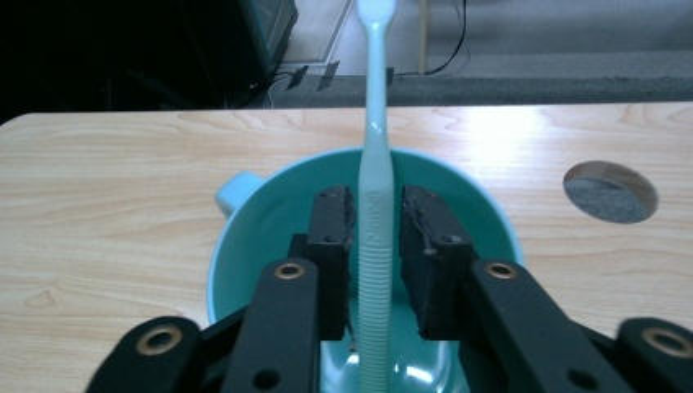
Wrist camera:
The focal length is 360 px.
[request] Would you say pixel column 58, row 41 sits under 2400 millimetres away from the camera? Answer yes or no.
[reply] Yes
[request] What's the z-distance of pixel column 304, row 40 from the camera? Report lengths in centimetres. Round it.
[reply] 178 centimetres
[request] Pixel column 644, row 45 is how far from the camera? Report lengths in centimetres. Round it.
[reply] 137 centimetres
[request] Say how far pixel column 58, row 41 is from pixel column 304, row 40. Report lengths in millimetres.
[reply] 1019 millimetres
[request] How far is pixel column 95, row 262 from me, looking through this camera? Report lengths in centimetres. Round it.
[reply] 24 centimetres
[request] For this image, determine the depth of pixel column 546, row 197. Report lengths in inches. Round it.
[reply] 9 inches
